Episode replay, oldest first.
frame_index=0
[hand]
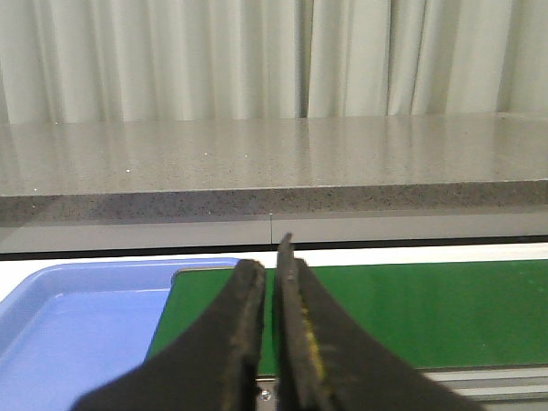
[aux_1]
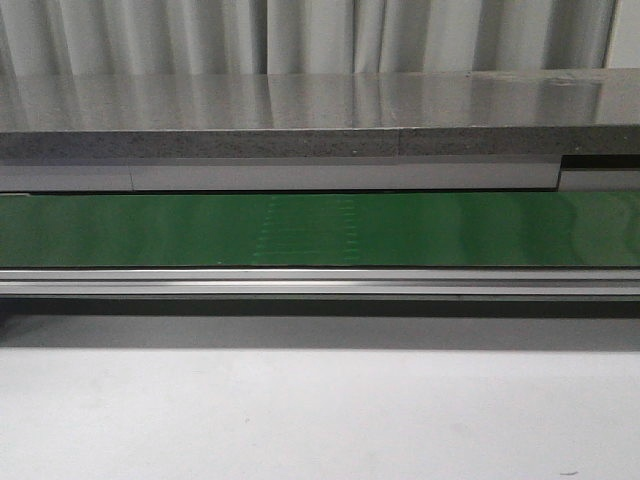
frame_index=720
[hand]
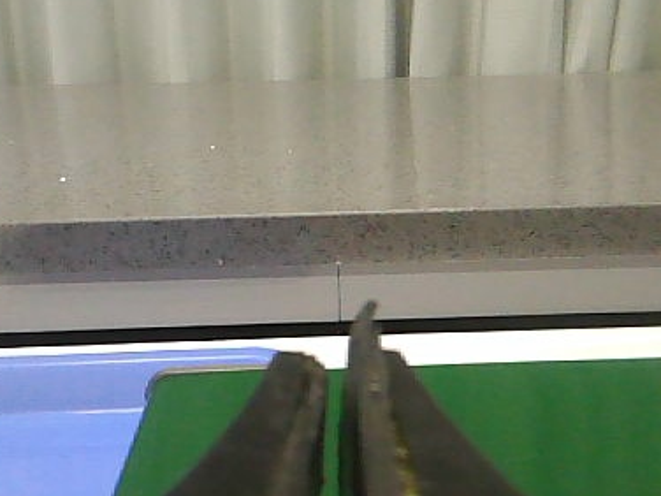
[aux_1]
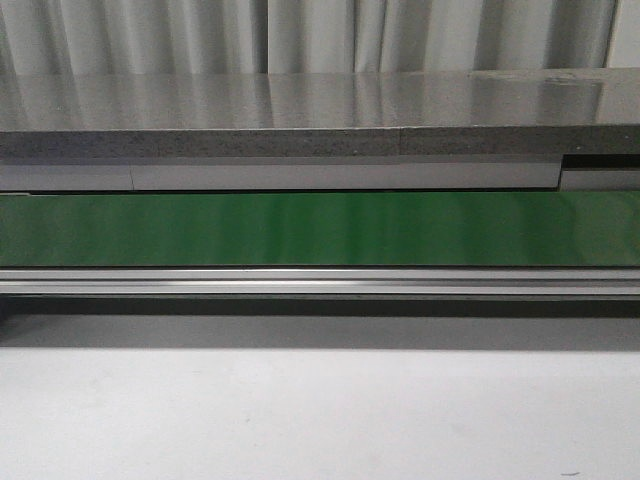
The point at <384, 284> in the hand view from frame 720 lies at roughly 0.63 metres from the camera.
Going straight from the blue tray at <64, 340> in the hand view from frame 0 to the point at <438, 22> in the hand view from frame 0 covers 1.06 metres.
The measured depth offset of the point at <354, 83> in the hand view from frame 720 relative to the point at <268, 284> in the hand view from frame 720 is 0.53 metres.
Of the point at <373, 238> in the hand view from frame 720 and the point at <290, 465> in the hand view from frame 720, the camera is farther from the point at <373, 238> in the hand view from frame 720.
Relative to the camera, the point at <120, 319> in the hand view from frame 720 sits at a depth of 0.64 metres.
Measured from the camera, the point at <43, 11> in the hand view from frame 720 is 1.13 metres away.
